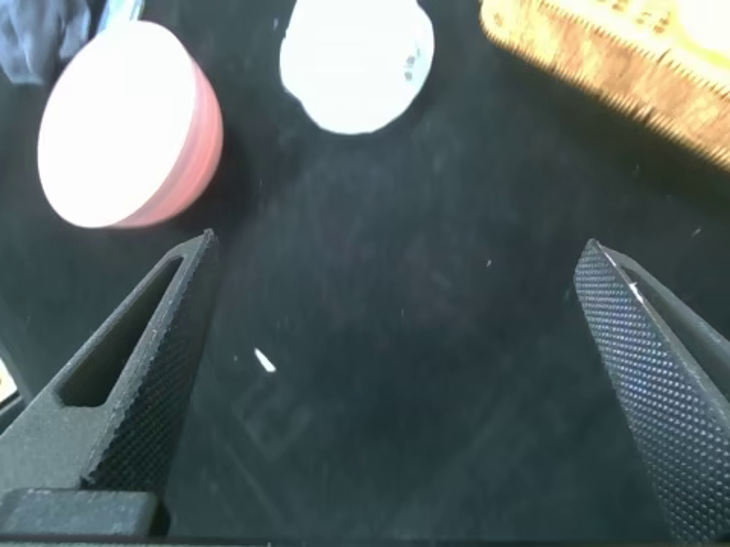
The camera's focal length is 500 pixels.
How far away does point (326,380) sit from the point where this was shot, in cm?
The camera is 32.3 centimeters from point (326,380).
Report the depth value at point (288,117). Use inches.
The camera is 14.7 inches from point (288,117).
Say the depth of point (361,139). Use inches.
It's about 13.6 inches away.
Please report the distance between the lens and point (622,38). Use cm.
Looks like 22.4 centimeters.
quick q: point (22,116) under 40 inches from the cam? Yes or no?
yes
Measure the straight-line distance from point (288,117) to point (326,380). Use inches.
Somewhere around 7.8 inches.
